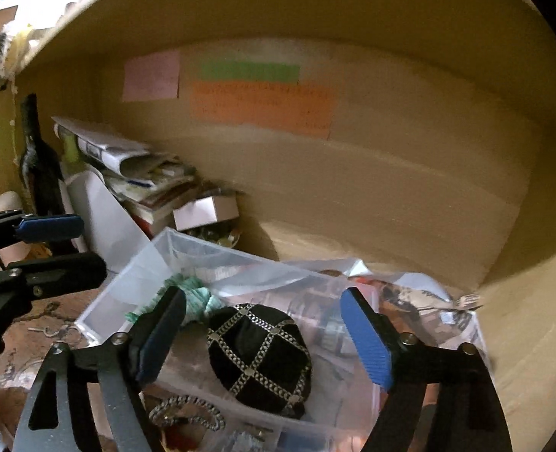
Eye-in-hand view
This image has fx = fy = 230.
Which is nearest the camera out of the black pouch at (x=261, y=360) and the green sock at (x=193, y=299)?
black pouch
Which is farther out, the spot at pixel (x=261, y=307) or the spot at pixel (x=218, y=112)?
spot at pixel (x=218, y=112)
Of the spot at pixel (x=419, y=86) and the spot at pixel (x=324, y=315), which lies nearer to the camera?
spot at pixel (x=419, y=86)
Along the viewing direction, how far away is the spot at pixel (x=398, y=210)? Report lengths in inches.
11.3
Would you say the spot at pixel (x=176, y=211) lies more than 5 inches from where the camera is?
Yes.
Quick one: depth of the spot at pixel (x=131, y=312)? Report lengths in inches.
7.6
